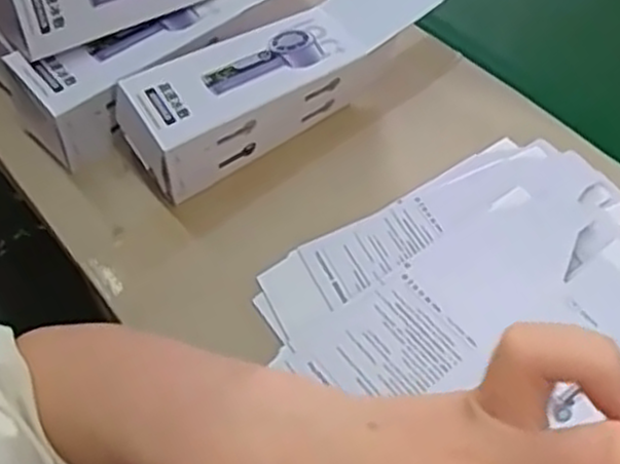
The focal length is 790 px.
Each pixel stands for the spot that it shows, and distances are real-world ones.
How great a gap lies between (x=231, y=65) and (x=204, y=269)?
0.143m

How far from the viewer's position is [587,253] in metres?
0.498

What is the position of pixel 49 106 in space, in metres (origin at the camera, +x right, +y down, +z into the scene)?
(-0.178, -0.087, 0.541)

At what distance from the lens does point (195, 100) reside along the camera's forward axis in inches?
20.88

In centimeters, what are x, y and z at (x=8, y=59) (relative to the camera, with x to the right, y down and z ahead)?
(-21.1, -12.2, 55.1)

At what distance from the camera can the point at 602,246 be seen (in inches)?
19.79

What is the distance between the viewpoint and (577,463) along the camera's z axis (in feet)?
0.545

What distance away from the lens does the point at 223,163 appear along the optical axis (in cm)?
56.9

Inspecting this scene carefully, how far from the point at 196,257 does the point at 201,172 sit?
6.0cm

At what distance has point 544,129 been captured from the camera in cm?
58.4

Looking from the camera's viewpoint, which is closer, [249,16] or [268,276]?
[268,276]

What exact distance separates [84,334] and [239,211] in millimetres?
211

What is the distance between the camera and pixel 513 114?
60.0 cm

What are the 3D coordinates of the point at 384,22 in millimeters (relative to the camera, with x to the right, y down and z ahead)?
(54, -153, 561)

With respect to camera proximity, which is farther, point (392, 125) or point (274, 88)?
point (392, 125)

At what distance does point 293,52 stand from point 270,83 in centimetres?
3.5

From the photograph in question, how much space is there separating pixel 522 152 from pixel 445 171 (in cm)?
5.9

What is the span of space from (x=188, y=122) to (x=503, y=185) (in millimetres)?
219

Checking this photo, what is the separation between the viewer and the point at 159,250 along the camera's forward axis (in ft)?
1.780

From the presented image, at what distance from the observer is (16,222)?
60.71 inches

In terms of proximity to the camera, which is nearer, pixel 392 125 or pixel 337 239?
pixel 337 239
